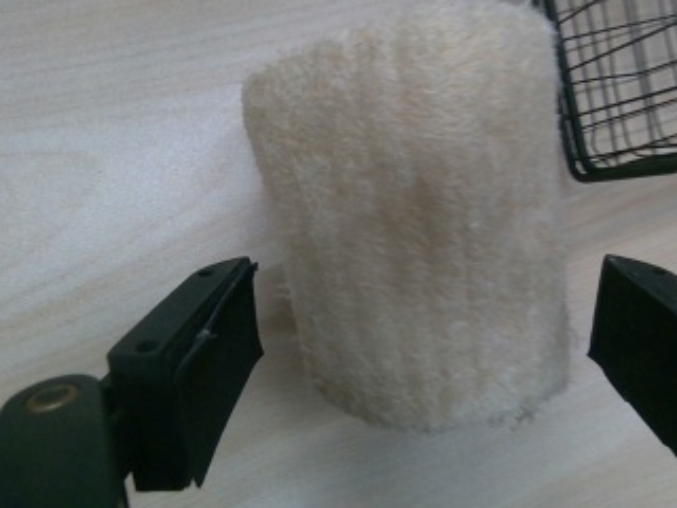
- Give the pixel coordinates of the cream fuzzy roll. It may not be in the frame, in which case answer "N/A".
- [413, 212]
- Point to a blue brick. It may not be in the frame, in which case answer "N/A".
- N/A
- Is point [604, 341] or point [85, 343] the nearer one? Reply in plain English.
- Comparing point [604, 341] with point [85, 343], the nearer to the camera is point [604, 341].
